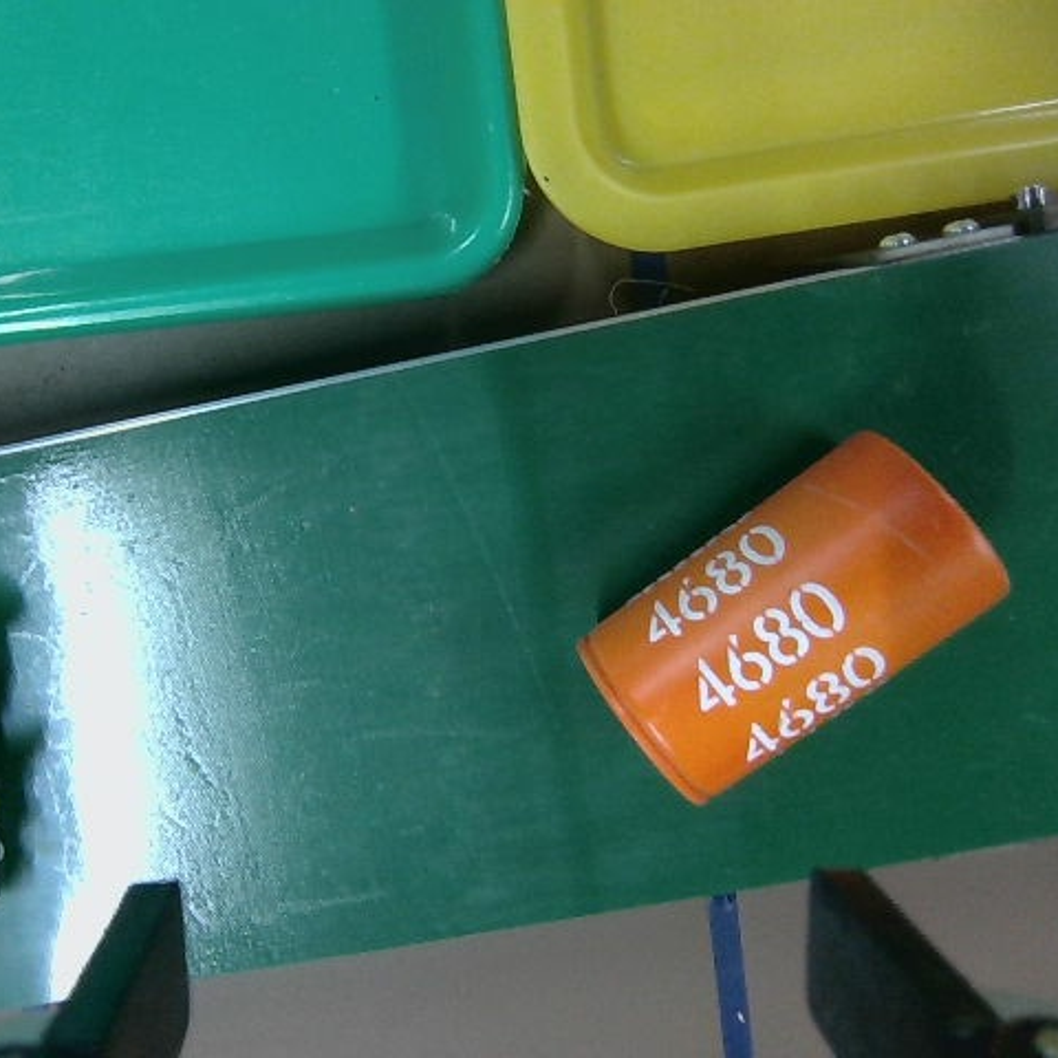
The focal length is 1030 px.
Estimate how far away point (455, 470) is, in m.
0.24
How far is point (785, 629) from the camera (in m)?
0.21
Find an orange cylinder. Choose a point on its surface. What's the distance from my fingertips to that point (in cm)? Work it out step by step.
Where the fingertips would meet: pixel (489, 898), depth ≈ 16.0 cm
Orange cylinder: pixel (858, 567), depth ≈ 20.9 cm
Forward = object depth - fingertip depth = 20.9 - 16.0 = 4.9 cm
Right of the fingertips ≈ 7.9 cm
Down from the fingertips ≈ -5.0 cm
Straight-line distance = √(forward² + right² + down²) = √(4.9² + 7.9² + (-5.0)²) = 10.6 cm
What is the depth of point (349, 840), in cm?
26.6
